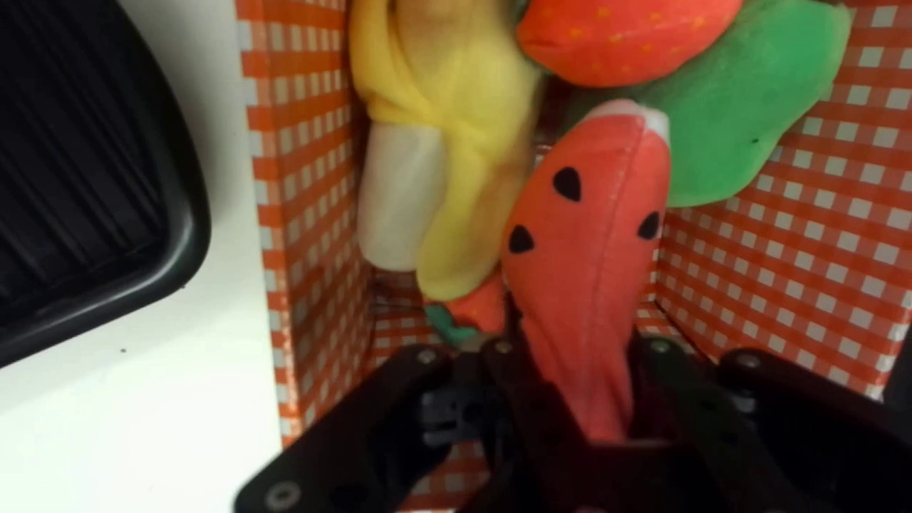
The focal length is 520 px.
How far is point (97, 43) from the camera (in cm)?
16.2
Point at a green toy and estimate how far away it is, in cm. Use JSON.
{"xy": [755, 107], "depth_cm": 14.7}
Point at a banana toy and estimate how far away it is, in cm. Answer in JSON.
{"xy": [470, 143], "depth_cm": 14.6}
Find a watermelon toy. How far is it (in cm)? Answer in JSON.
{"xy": [592, 228], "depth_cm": 13.2}
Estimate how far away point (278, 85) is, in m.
0.11
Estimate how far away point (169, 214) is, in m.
0.18
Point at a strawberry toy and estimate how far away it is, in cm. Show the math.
Location: (626, 35)
Edge pixels: (519, 44), (711, 44)
Size in the image = 711 − 519 = 192 px
Physical size ≈ 4.6 cm
Distance from the camera = focal length × physical size ÷ size in the image = 520 × 4.6 ÷ 192 = 12.5 cm
